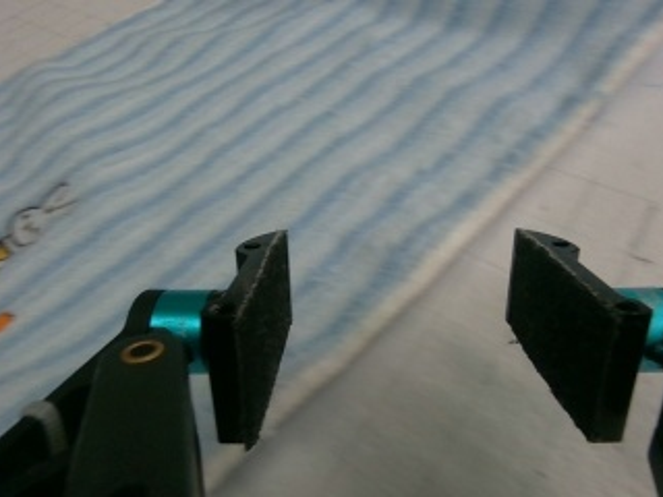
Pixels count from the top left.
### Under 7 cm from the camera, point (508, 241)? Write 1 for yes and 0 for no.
0

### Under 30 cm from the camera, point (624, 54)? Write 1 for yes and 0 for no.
1

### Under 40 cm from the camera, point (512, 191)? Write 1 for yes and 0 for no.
1

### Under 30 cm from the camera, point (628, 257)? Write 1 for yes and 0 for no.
1

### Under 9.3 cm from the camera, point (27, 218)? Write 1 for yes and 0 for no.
0

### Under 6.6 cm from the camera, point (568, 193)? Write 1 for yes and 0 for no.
0

